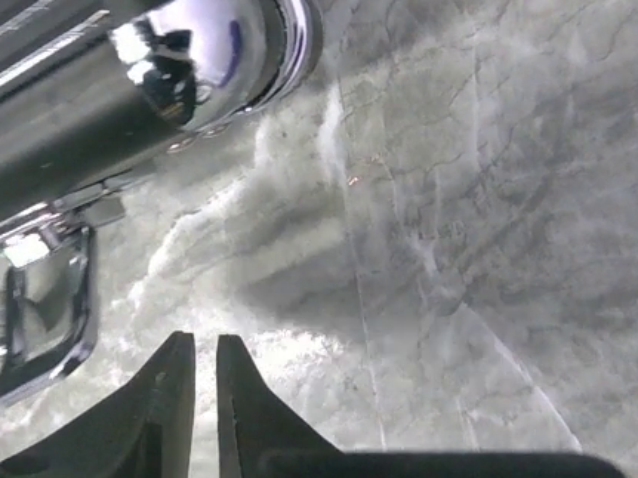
* **farther from lens, the spot at pixel (512,5) or the spot at pixel (490,412):** The spot at pixel (490,412)
* **the spot at pixel (373,181) z distance from camera:** 147 mm
* **the spot at pixel (458,231) to the spot at pixel (512,5) dist:** 47 mm
* **the spot at pixel (471,96) distance from lens:** 138 mm
